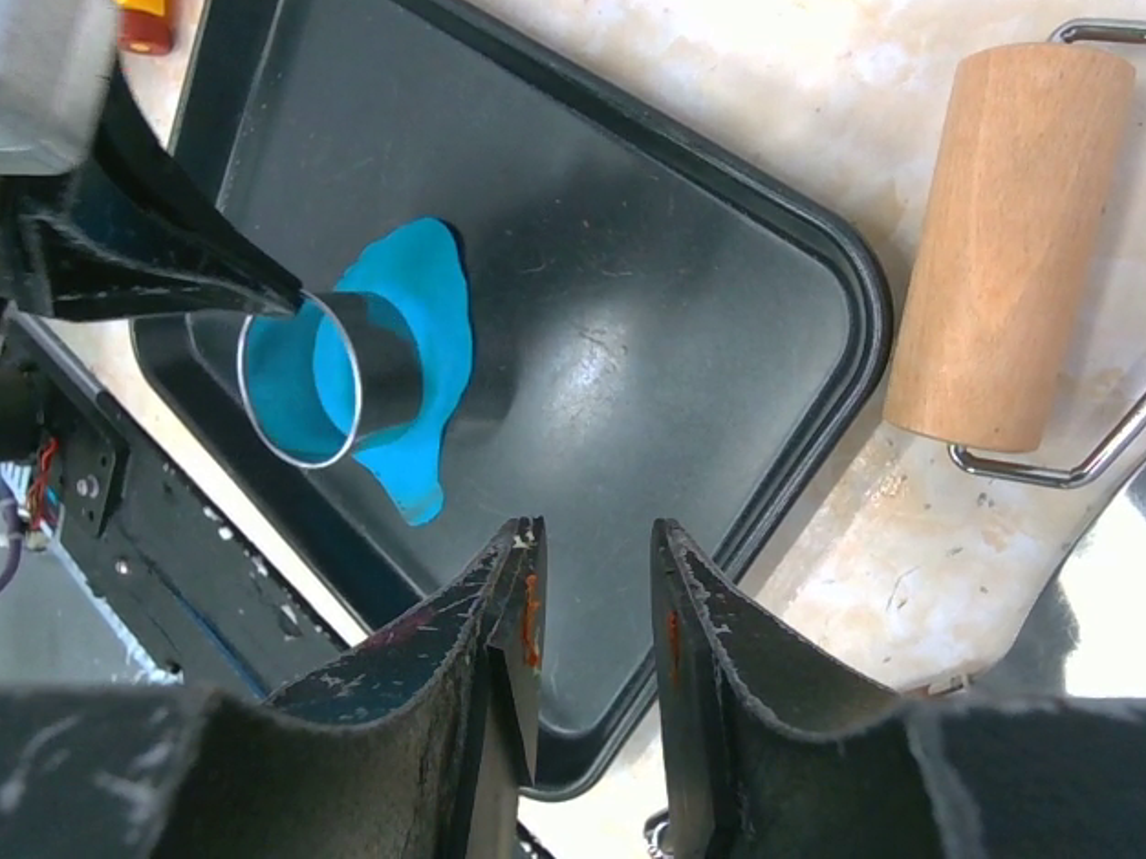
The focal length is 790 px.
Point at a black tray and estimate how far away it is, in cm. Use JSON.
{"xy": [681, 299], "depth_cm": 27.3}
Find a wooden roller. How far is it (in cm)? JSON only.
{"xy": [1044, 94], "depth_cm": 17.9}
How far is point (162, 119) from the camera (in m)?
0.427
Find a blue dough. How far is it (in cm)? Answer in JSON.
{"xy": [407, 268], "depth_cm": 33.6}
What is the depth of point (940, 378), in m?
0.197
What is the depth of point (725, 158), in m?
0.241
